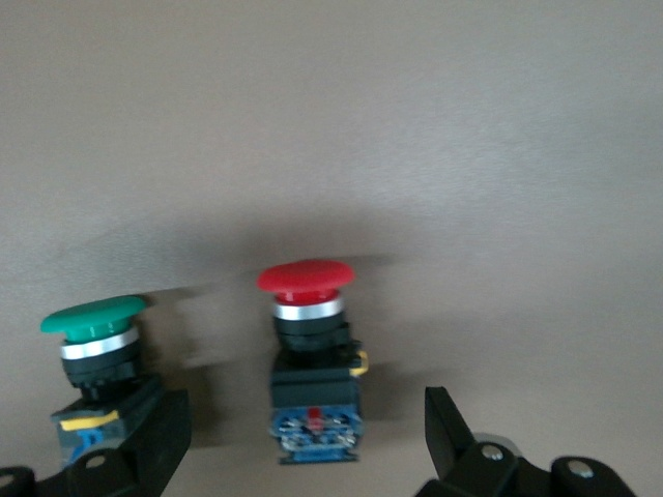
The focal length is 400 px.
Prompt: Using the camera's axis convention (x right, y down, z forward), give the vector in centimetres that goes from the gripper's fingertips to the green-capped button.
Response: (-8.6, -3.1, 0.0)

